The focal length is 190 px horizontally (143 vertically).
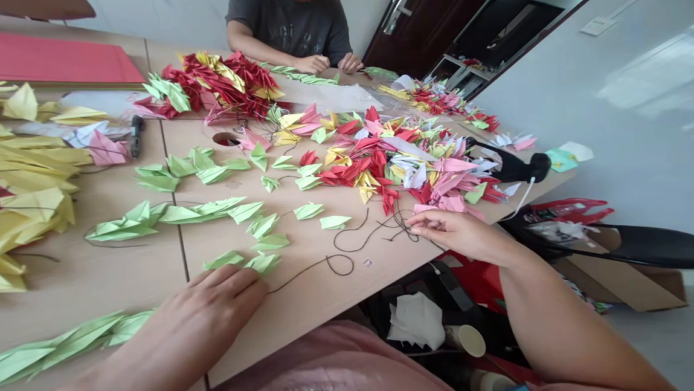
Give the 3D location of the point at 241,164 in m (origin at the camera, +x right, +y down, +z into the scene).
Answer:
(-0.187, -0.074, 0.315)

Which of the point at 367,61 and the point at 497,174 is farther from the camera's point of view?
the point at 367,61

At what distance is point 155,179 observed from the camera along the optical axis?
241 mm

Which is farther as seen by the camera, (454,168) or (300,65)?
(300,65)

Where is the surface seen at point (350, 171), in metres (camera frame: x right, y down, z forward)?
(0.005, -0.060, 0.366)

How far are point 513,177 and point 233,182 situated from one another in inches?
31.85

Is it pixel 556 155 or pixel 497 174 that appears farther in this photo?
pixel 556 155

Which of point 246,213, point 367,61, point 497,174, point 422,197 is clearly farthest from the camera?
point 367,61

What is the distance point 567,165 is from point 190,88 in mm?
1385

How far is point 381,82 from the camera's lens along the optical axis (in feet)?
2.868

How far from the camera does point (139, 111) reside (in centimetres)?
30.7

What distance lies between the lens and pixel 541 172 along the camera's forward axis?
1.851 feet

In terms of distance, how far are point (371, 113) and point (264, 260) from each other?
0.523 m

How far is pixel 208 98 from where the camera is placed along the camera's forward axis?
14.64 inches

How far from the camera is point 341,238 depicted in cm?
31.4

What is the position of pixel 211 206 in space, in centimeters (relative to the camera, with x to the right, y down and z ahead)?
(-18.9, 2.0, 24.8)

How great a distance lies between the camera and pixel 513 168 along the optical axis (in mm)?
679

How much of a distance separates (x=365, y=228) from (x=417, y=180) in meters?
0.193

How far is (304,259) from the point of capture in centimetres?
27.0

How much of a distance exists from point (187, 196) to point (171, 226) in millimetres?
61

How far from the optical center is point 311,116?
1.363ft

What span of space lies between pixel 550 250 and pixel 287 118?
4.800 feet

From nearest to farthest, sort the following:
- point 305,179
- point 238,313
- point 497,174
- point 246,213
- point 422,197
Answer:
point 238,313 → point 246,213 → point 305,179 → point 422,197 → point 497,174
